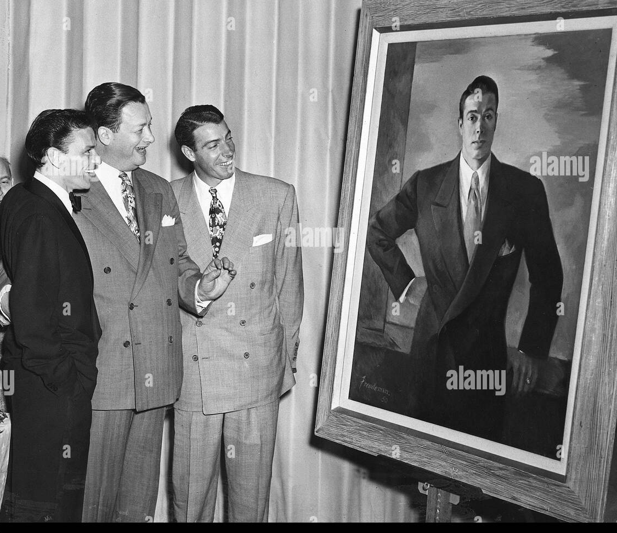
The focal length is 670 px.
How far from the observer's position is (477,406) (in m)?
1.74

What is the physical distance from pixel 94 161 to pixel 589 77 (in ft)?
4.73

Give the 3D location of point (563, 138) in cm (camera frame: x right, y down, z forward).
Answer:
(63, -31, 164)

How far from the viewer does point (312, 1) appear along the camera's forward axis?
9.09 feet

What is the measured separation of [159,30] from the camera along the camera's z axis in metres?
2.69

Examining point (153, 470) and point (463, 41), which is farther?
point (153, 470)

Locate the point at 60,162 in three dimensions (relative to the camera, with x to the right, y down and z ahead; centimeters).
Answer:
(-75, -32, 204)

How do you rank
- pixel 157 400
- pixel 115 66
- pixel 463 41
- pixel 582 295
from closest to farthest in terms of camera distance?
pixel 582 295
pixel 463 41
pixel 157 400
pixel 115 66

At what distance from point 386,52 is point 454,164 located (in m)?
0.46

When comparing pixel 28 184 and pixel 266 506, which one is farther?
pixel 266 506

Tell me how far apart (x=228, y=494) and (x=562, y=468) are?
133 cm

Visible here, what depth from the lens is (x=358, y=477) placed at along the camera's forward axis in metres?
2.91

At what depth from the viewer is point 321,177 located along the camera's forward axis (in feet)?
9.37

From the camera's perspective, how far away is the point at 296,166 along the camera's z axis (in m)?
2.84

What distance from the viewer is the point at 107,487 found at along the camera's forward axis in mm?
2190

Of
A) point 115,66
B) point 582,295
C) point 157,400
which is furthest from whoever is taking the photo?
point 115,66

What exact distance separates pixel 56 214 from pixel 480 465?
1.38m

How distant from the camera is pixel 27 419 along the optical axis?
6.36 ft

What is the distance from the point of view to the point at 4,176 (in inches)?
92.9

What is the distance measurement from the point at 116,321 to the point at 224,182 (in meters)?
0.64

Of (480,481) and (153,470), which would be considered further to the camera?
(153,470)

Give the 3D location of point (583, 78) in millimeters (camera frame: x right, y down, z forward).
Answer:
(665, -455, 1612)

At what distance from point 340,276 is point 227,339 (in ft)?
1.81
